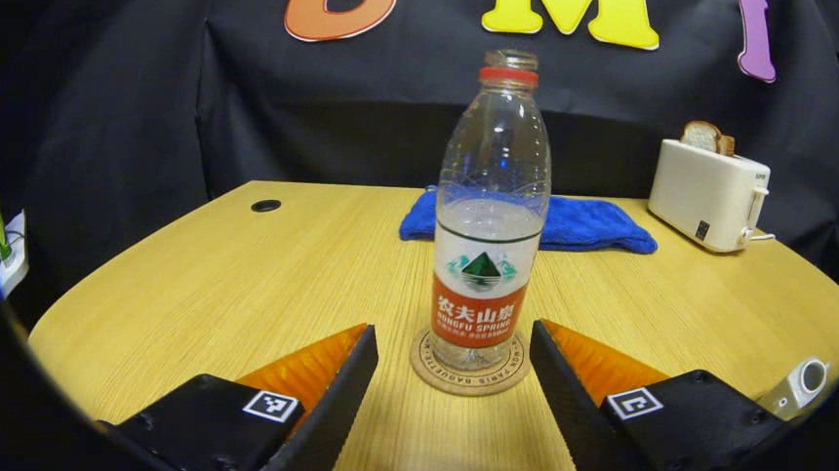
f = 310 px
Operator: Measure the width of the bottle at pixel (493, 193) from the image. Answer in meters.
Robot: Probably around 0.053 meters.
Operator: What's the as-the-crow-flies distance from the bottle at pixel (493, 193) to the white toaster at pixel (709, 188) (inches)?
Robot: Looks like 15.1 inches.
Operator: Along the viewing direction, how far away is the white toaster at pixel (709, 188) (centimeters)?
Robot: That's 32.3 centimeters.
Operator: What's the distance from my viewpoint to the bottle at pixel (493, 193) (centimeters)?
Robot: The depth is 13.2 centimeters.
